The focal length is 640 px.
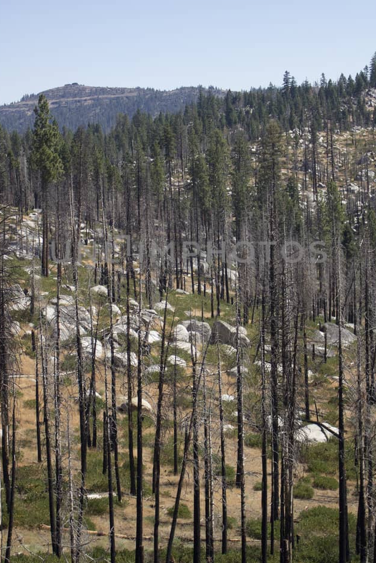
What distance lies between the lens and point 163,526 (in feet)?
111

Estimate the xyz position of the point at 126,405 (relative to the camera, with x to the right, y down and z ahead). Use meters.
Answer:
(-4.66, 9.28, 48.34)

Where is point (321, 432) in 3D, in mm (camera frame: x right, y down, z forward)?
(10059, 11371, 48580)

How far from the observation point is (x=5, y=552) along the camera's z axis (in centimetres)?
2793

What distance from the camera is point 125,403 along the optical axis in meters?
47.9

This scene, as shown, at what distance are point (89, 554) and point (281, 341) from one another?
12.9 meters

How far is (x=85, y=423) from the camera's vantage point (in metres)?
38.4

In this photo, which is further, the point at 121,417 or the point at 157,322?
the point at 157,322

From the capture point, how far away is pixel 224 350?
47.0 meters

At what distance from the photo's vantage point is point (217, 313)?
66.2 m

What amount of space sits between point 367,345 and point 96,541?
16.2 meters

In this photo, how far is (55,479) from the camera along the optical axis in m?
30.5

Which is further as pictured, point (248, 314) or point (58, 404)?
point (248, 314)

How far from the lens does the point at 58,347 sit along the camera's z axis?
3152 cm

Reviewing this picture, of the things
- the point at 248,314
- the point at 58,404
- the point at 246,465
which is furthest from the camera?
the point at 248,314

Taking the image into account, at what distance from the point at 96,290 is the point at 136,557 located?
115 feet

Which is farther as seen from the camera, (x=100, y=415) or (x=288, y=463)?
(x=100, y=415)

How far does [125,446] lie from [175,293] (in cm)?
3101

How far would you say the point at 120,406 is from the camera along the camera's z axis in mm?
47713

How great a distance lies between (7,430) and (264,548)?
13708 millimetres

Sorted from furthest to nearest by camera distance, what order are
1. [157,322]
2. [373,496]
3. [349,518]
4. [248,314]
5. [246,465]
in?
1. [248,314]
2. [157,322]
3. [246,465]
4. [349,518]
5. [373,496]

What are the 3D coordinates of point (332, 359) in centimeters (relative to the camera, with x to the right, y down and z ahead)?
(1489, 800, 6616)

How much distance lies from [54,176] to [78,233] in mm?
9659
